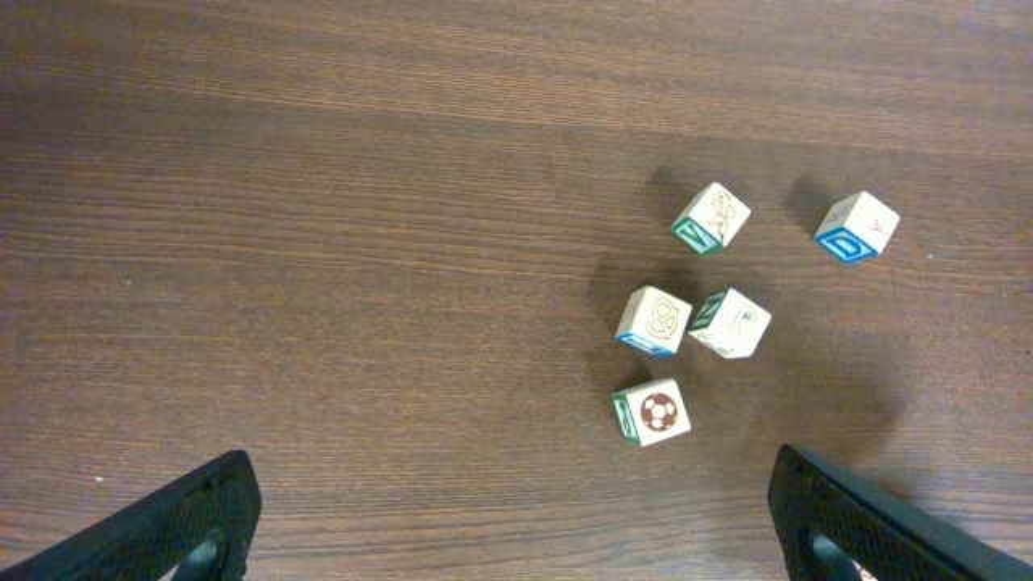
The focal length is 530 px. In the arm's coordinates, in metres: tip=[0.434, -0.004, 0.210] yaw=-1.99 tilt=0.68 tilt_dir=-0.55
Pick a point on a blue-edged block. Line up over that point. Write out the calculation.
Blue-edged block: at (841, 242)
Where the gripper would land: (475, 429)
Error right in the image: about 0.236 m
Error up in the image: about 0.121 m
Image right, in the arm's axes = (cos(yaw), sin(yaw)) = (cos(-1.99), sin(-1.99)) = (-0.407, -0.913)
Image up, in the arm's axes = (-sin(yaw), cos(yaw)) = (0.913, -0.407)
Move = error right * image right + error up * image up = 0.236 * (-0.407, -0.913) + 0.121 * (0.913, -0.407) = (0.014, -0.265) m
Goal = tip + move = (0.434, -0.004) + (0.014, -0.265) = (0.448, -0.269) m
Length of the move = sqrt(0.014^2 + (-0.265)^2) = 0.265 m
Lined up already (within 0.02 m)? 0.265 >= 0.02, so no
